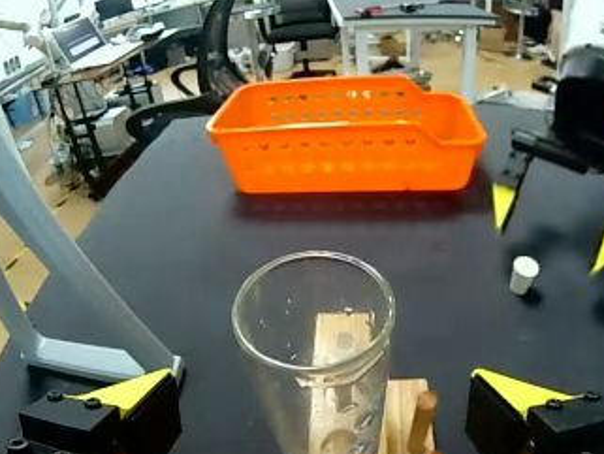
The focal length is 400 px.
which nearer the point at 44,38 or the point at 588,208	the point at 588,208
camera proximity the point at 467,68 vs the point at 209,264	the point at 209,264
more distant: the point at 501,368 or the point at 439,78	the point at 439,78
